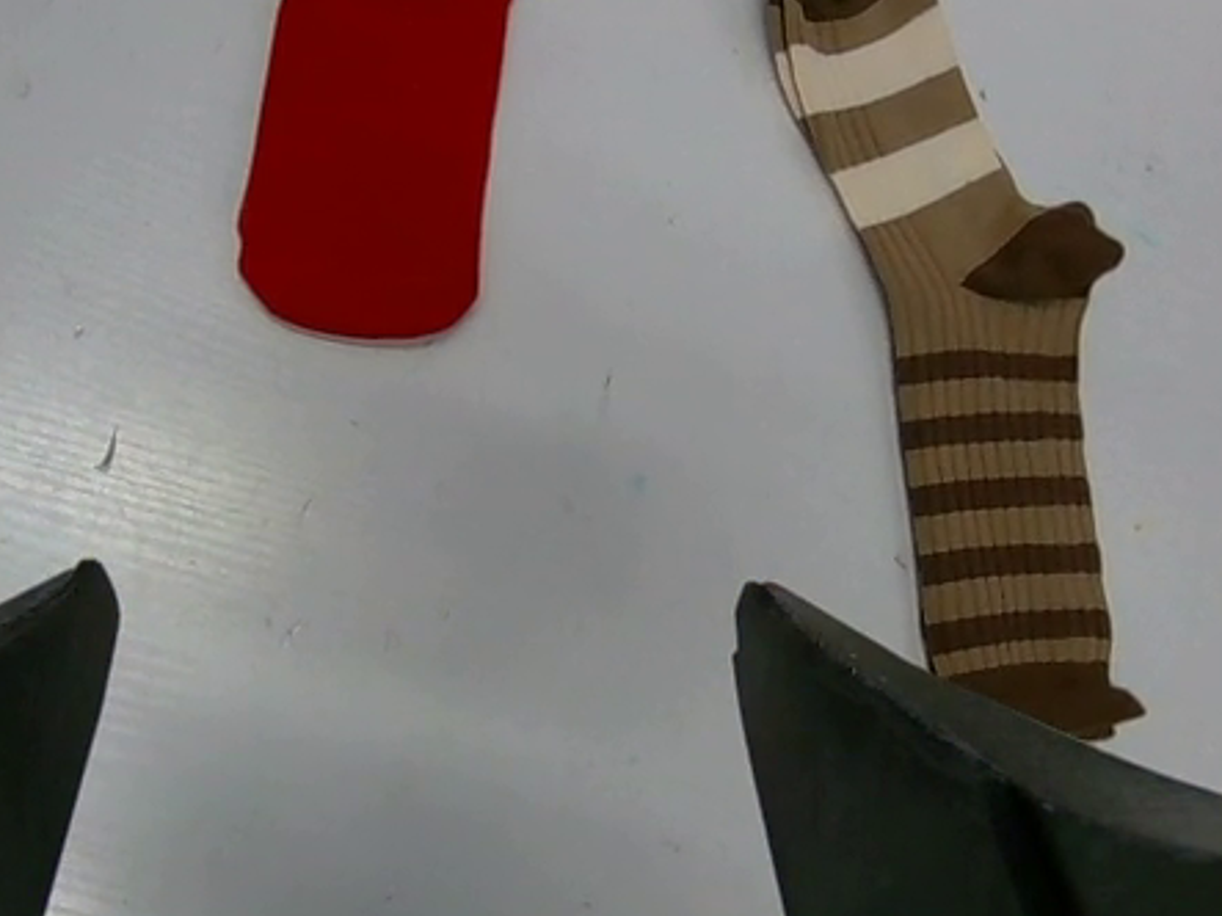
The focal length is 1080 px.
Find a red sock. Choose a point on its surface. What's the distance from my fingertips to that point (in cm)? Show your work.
Where the fingertips would meet: pixel (421, 602), depth: about 14.9 cm
Red sock: pixel (393, 95), depth: about 36.7 cm
Ahead = object depth - fingertip depth = 36.7 - 14.9 = 21.8 cm
Right of the fingertips: about -1.9 cm
Down from the fingertips: about -14.7 cm
Distance = sqrt(ahead^2 + right^2 + down^2) = sqrt(21.8^2 + (-1.9)^2 + (-14.7)^2) = 26.4 cm
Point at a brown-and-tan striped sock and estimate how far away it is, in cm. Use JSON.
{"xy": [958, 302], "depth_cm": 40.1}
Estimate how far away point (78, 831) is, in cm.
31.9
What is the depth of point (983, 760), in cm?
8.5
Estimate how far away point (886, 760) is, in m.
0.096
